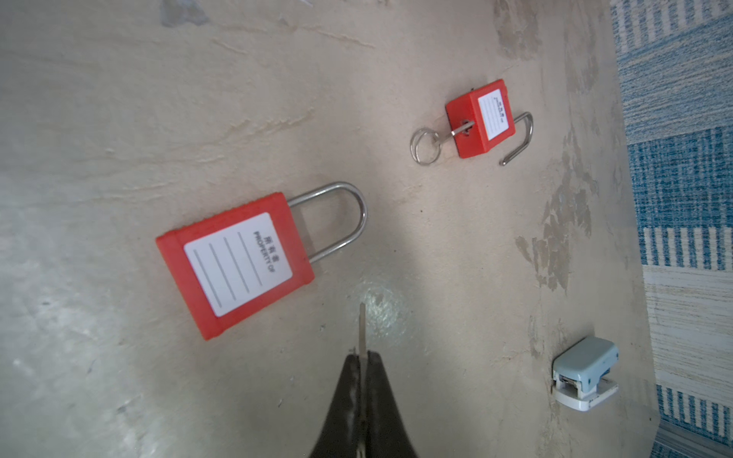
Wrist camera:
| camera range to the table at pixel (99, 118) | 0.091 meters |
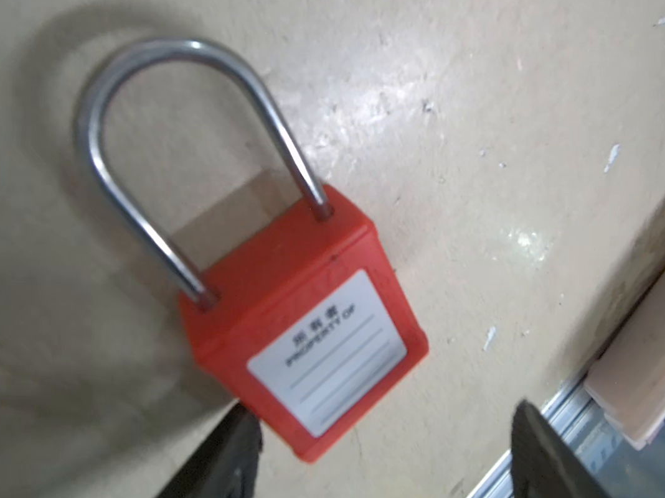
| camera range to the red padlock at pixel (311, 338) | 0.087 meters |
